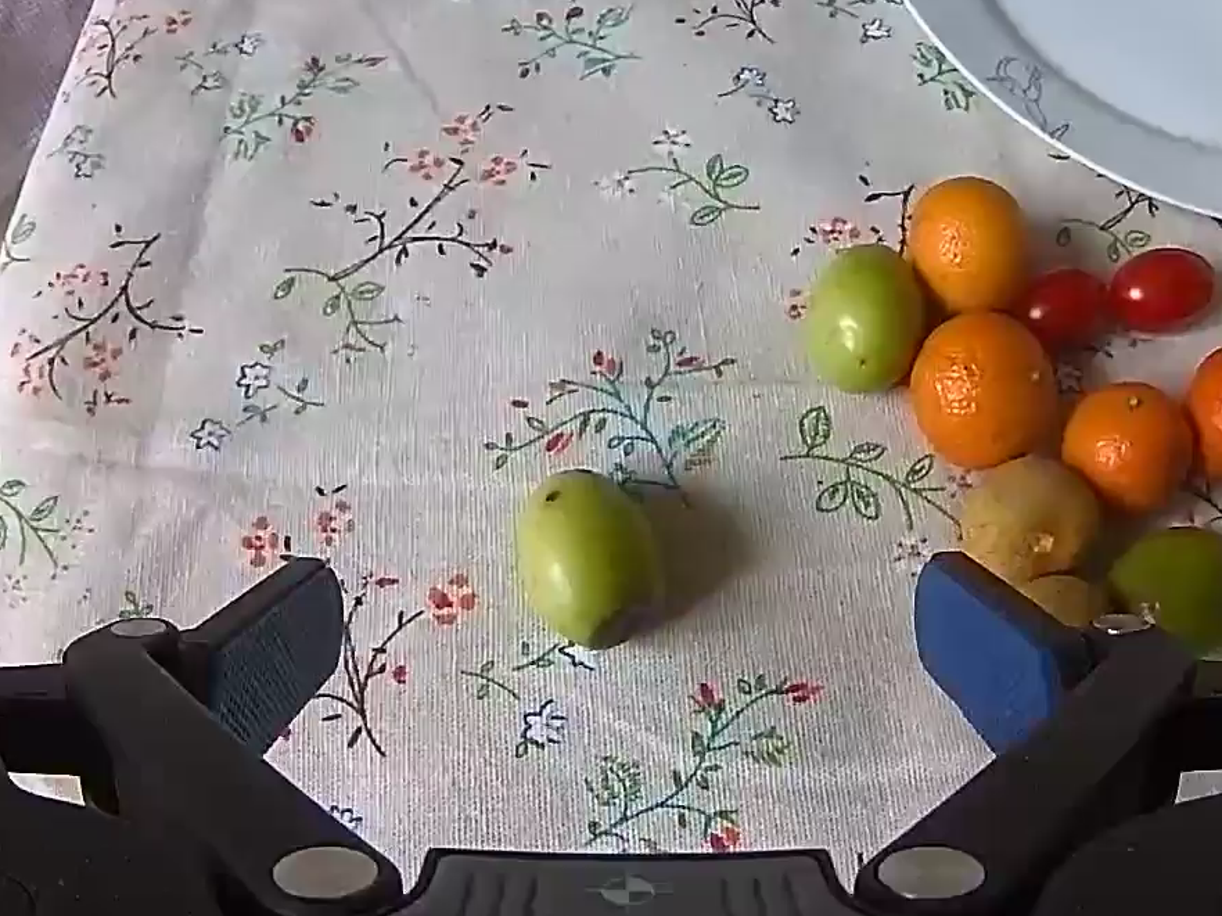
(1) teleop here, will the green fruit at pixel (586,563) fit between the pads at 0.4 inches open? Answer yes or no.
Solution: No.
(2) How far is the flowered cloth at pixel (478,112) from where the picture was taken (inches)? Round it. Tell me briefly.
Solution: 11 inches, roughly.
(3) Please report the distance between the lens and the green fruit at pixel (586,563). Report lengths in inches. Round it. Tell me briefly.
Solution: Roughly 8 inches.
